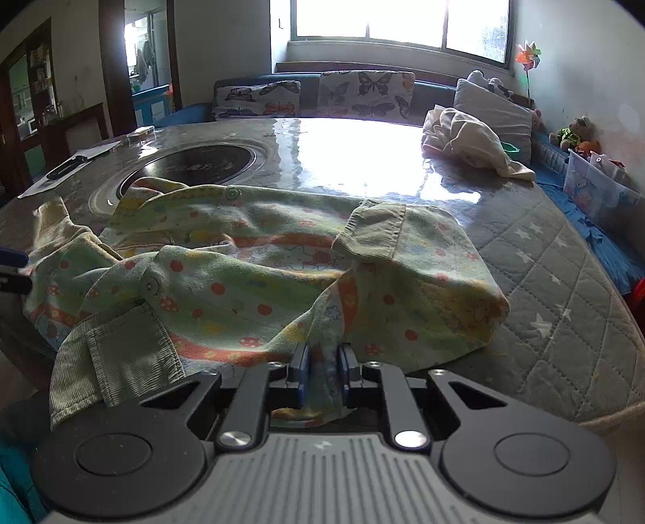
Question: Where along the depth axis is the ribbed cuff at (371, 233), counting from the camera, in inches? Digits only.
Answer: 8.1

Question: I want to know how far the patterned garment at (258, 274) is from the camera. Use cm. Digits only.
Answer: 20.7

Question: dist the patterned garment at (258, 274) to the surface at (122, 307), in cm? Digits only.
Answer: 10.2

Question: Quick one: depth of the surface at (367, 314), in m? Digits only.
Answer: 0.180

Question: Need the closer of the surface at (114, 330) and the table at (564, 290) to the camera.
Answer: surface at (114, 330)

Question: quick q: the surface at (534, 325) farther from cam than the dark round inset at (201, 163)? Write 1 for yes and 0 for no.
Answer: 0

